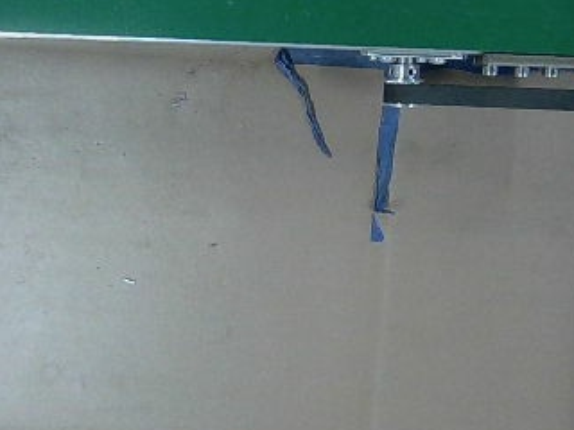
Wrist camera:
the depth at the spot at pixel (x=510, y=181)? 46.3 centimetres.
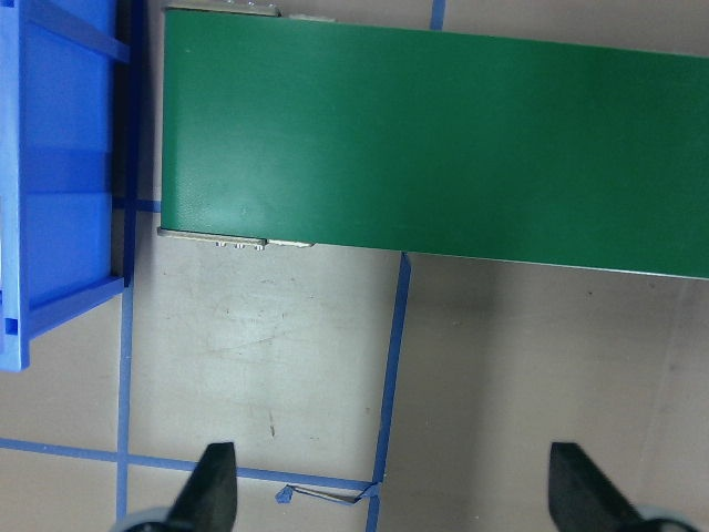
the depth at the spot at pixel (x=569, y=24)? 40.2 centimetres.
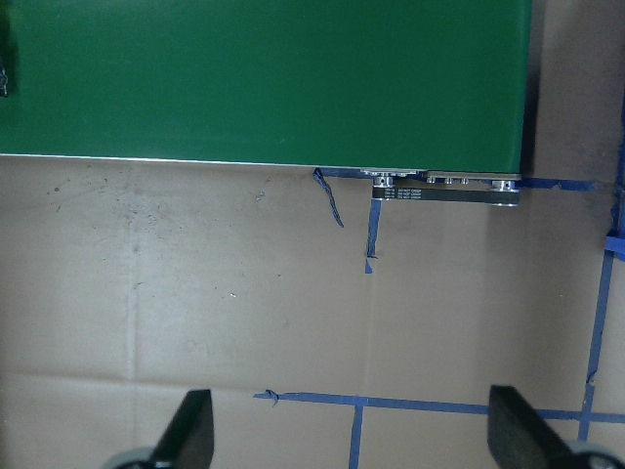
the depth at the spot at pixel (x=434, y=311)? 46.7 centimetres.
